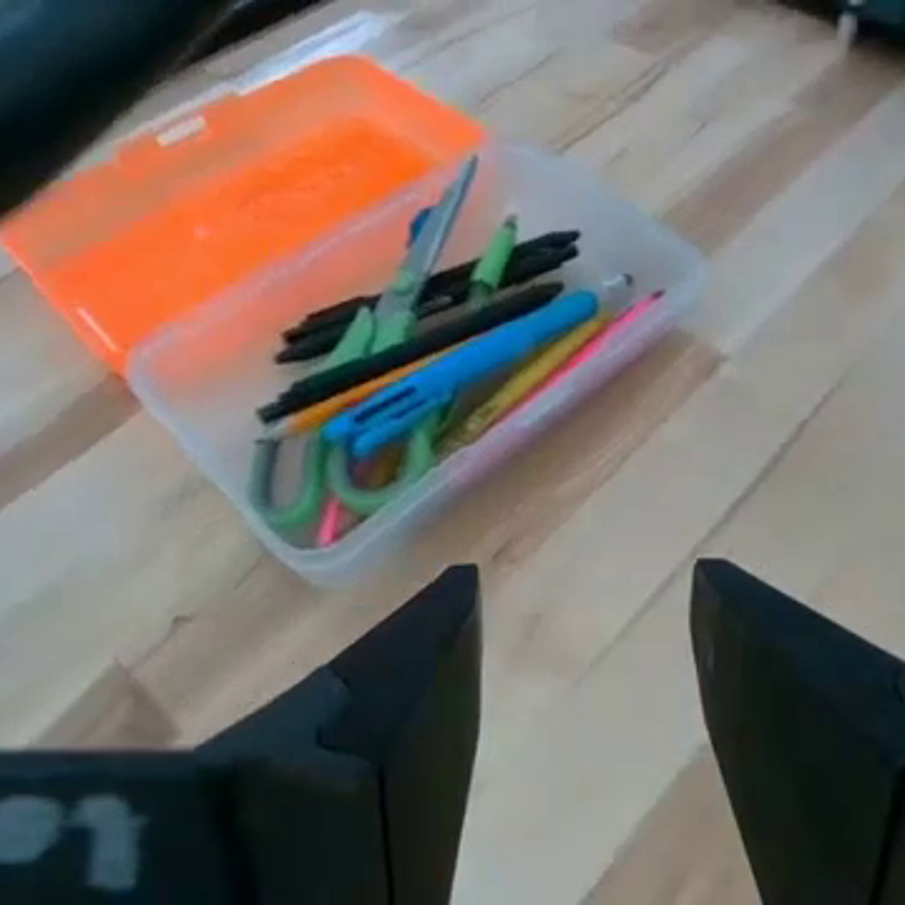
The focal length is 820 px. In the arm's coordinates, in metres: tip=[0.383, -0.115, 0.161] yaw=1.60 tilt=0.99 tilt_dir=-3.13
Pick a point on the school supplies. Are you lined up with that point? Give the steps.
School supplies: at (441, 365)
Going straight down, the gripper lands at: (545, 860)
Gap right in the image: about -0.038 m
Gap up in the image: about 0.162 m
Image right, in the arm's axes = (cos(yaw), sin(yaw)) = (cos(1.60), sin(1.60)) = (-0.029, 1.000)
Image up, in the arm's axes = (-sin(yaw), cos(yaw)) = (-1.000, -0.029)
Move = gap right * image right + gap up * image up = -0.038 * (-0.029, 1.000) + 0.162 * (-1.000, -0.029) = (-0.161, -0.043) m
Target = tip + move = (0.383, -0.115) + (-0.161, -0.043) = (0.222, -0.158) m
Distance to move = sqrt((-0.161)^2 + (-0.043)^2) = 0.167 m
Lined up (within 0.02 m)? 0.167 >= 0.02, so no
